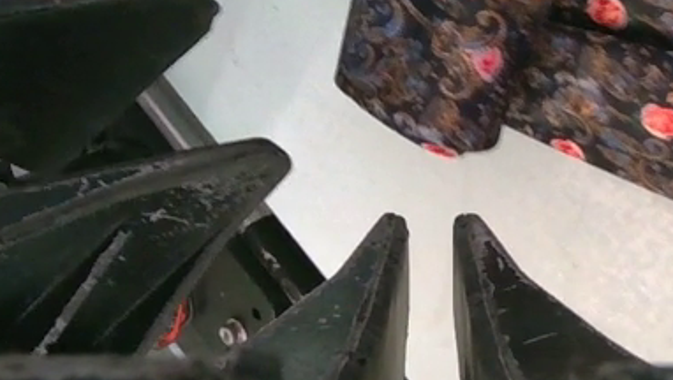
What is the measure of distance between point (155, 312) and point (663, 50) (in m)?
0.148

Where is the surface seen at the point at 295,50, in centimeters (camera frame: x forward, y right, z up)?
(31.2, -1.6, 5.8)

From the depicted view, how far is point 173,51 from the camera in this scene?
233 millimetres

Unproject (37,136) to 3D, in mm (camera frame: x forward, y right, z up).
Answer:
(237, -88, 17)

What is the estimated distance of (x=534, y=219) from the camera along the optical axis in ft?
0.846

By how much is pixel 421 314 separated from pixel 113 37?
16.2 cm

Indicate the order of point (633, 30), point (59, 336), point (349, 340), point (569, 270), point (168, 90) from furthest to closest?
1. point (168, 90)
2. point (569, 270)
3. point (633, 30)
4. point (59, 336)
5. point (349, 340)

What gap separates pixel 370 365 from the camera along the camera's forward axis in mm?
82

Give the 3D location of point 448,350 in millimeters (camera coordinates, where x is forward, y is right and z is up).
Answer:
(309, 46, -65)

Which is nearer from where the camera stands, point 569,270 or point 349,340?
point 349,340

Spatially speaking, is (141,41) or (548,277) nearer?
(141,41)

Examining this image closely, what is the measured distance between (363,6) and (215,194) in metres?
0.084

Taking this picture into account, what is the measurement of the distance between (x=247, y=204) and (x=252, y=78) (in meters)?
0.160

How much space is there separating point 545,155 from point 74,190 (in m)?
0.147

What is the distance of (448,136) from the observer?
211 millimetres

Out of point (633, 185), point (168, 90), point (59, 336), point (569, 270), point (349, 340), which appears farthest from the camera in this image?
point (168, 90)

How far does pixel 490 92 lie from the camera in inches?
8.09

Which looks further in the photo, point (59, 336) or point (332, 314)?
point (59, 336)

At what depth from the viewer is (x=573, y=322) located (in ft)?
0.293

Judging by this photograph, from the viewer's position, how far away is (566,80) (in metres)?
0.221

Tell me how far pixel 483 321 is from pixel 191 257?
11.1 centimetres

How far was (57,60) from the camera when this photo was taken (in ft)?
0.730

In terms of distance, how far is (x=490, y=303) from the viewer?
0.096 metres
